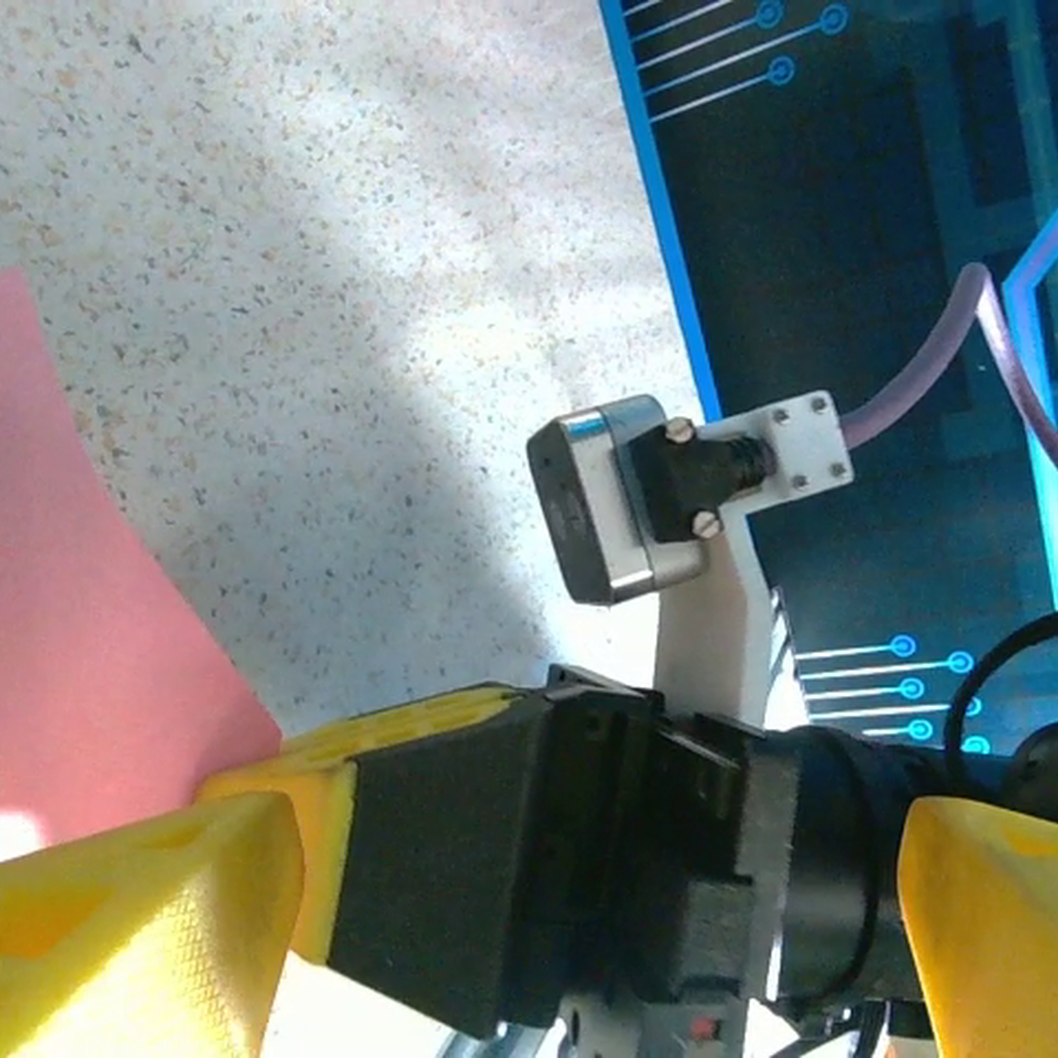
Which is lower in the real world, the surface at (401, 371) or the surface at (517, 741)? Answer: It's the surface at (401, 371).
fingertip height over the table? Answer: The tips are 0.130 m up.
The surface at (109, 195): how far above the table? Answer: It's 0.000 m up.
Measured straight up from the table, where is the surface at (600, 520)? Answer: It's 0.103 m up.
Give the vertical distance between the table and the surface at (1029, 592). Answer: It's 0.183 m up.
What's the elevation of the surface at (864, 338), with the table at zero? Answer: It's 0.107 m up.
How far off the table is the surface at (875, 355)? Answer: Its height is 0.112 m.
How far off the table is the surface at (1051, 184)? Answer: It's 0.238 m up.
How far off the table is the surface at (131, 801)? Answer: Its height is 0.017 m.
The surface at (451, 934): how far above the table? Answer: It's 0.077 m up.
